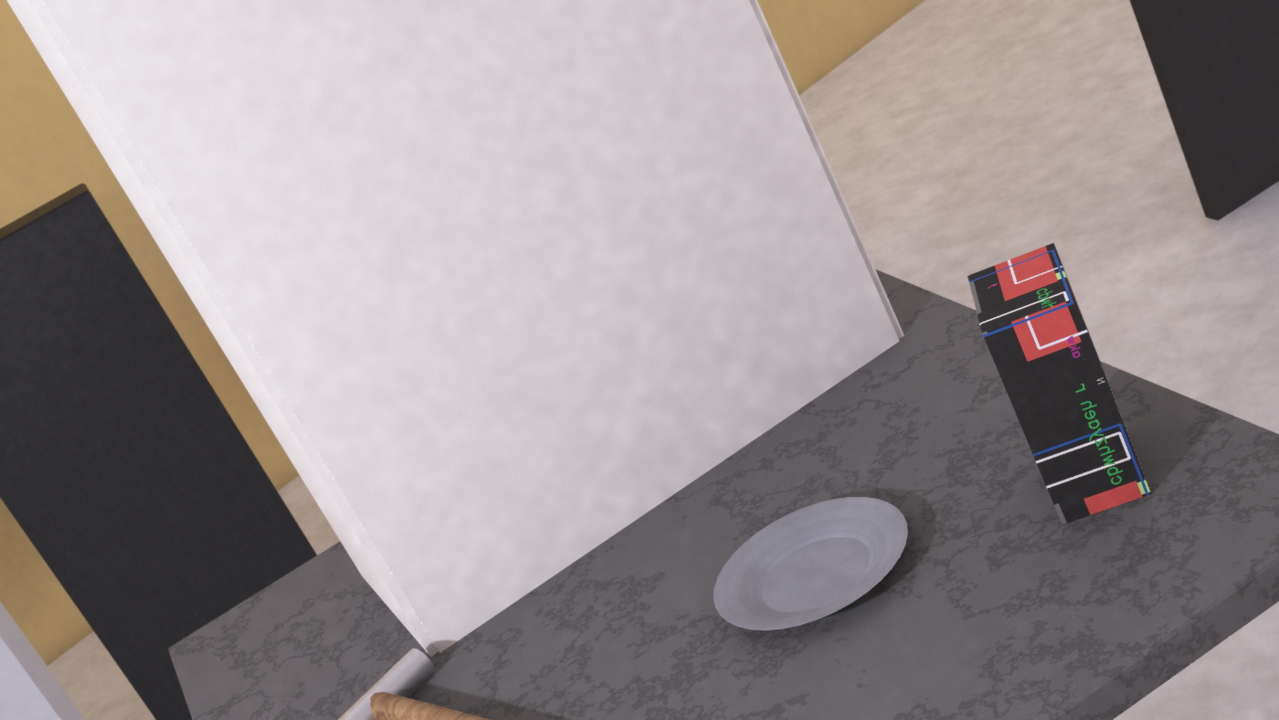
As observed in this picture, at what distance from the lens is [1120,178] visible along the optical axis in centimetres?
352.5

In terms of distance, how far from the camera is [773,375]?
1.612 metres

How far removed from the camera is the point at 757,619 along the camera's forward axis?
4.416 feet

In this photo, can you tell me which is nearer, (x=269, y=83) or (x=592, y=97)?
(x=269, y=83)

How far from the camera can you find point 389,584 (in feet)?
4.952

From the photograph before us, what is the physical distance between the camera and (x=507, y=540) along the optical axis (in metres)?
1.541

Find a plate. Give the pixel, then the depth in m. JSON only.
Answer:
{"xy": [810, 563], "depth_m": 1.398}

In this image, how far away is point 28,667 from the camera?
2.705 m

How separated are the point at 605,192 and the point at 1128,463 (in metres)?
0.484

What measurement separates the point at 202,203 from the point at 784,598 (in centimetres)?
52.8

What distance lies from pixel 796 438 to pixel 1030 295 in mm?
376

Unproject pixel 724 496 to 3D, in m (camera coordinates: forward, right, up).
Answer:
(1.554, 0.072, -0.116)

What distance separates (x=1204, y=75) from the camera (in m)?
3.119

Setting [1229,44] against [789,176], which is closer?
[789,176]

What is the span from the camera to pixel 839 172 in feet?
13.784

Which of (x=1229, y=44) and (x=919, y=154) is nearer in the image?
(x=1229, y=44)

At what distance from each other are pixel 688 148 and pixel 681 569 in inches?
13.78

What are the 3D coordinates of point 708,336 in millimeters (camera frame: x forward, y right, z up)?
(1577, 59, 20)
